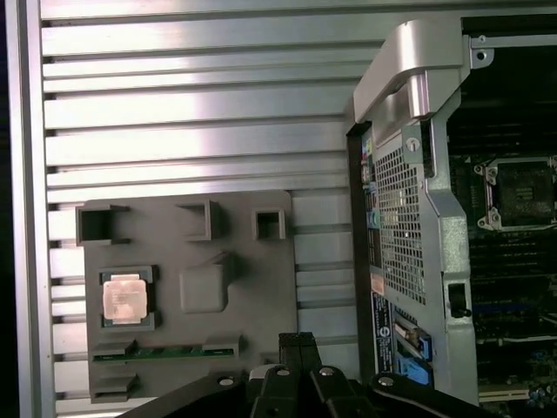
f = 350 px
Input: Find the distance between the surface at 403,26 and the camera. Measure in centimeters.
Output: 20.7 cm
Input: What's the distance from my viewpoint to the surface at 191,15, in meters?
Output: 0.374 m
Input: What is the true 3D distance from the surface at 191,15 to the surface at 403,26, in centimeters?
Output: 26.0 cm
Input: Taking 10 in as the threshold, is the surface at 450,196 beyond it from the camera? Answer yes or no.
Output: No
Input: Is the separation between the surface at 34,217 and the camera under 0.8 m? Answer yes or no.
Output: Yes
